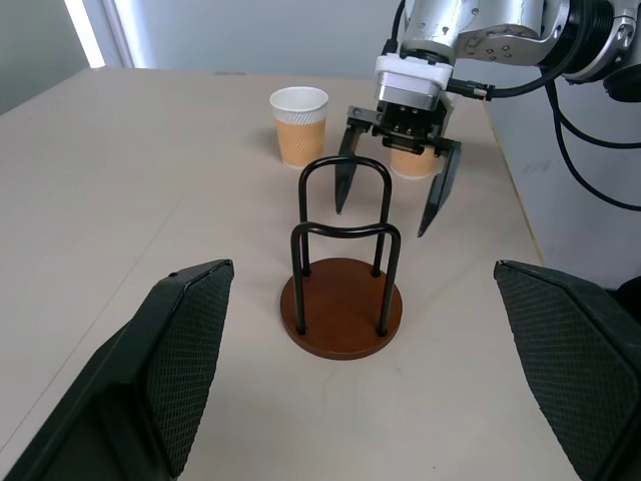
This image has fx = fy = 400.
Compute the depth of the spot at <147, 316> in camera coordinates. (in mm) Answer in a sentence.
I'd estimate 69mm.
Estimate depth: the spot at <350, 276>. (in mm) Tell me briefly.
Depth: 344mm.
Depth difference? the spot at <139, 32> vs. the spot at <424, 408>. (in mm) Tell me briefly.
Just about 617mm.
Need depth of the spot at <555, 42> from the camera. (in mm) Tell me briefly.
About 301mm.
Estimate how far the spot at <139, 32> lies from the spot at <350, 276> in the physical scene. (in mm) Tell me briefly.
Around 859mm.
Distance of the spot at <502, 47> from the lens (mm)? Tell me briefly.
Depth: 308mm.
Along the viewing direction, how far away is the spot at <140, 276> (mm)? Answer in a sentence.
It's 354mm away.
